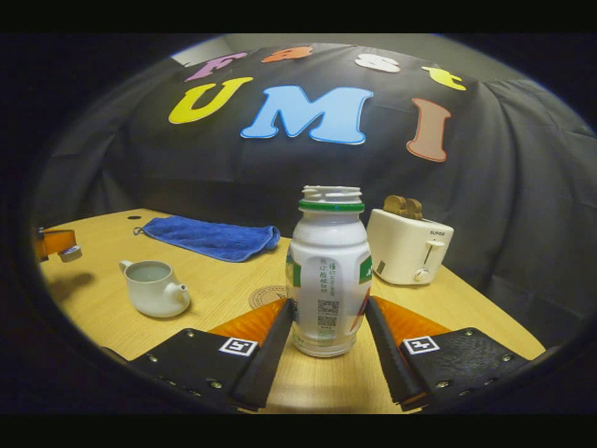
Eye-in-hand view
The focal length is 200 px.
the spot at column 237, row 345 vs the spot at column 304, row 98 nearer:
The spot at column 237, row 345
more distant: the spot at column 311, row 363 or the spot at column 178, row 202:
The spot at column 178, row 202
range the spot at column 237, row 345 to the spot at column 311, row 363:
0.116 meters
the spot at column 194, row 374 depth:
0.047 meters
